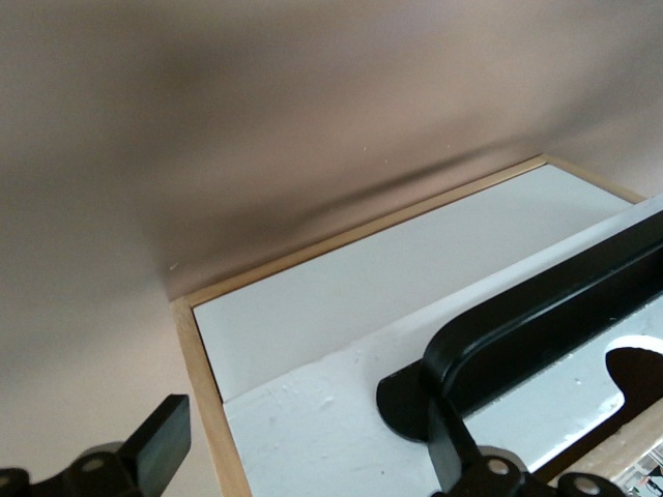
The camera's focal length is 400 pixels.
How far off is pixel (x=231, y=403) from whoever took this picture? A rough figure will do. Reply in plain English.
The depth is 212 millimetres.
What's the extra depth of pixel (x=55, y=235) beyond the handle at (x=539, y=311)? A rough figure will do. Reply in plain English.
37 millimetres.
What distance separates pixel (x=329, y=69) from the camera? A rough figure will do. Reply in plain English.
It's about 228 millimetres away.
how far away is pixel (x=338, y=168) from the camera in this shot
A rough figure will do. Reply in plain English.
Approximately 270 millimetres.
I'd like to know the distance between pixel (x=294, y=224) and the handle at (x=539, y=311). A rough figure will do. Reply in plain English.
Somewhere around 166 millimetres.
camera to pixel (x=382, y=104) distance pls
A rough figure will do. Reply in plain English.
It's 258 millimetres away.
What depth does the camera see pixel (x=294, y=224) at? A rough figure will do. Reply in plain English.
I'd say 281 millimetres.
